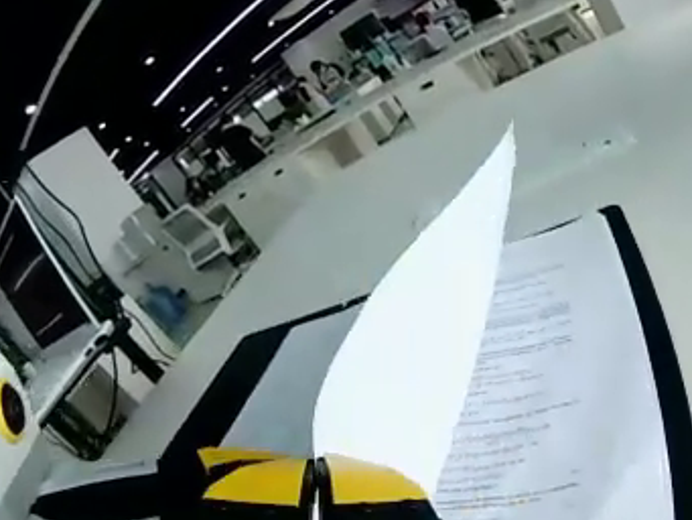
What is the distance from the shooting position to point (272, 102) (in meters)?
5.42

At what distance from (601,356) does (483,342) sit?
0.290 feet

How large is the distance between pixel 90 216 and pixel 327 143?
8.919 ft

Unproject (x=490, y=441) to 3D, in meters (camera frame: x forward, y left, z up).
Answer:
(0.209, -0.080, -0.097)

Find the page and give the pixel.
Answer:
(437,315)

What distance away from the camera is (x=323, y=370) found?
15.18 inches

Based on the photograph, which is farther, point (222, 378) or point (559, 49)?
point (559, 49)

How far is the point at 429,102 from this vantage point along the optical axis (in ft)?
7.50

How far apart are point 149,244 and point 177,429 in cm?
358.4

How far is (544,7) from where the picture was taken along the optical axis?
6.801 ft

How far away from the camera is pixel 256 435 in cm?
35.8

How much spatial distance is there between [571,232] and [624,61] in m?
0.52

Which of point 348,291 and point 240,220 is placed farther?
point 240,220

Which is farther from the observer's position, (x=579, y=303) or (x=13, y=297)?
(x=13, y=297)

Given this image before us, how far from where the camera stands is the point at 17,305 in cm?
67.2

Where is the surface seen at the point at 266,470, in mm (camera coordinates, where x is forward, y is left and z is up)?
(98, 19, -53)

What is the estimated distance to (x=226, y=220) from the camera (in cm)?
336.3

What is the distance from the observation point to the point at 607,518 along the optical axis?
0.13 metres
